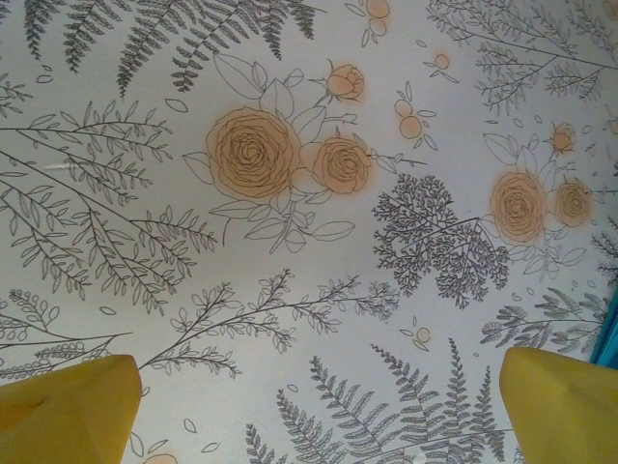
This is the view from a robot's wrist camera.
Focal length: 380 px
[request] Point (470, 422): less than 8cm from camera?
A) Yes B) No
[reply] B
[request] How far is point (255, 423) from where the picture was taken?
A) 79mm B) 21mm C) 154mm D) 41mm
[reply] C
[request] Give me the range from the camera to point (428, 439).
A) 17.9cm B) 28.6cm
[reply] A
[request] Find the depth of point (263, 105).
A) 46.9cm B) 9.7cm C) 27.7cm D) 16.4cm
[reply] D
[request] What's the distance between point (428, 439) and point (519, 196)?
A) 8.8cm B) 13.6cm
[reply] B
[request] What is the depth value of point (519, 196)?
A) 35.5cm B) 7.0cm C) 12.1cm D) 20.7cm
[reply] D
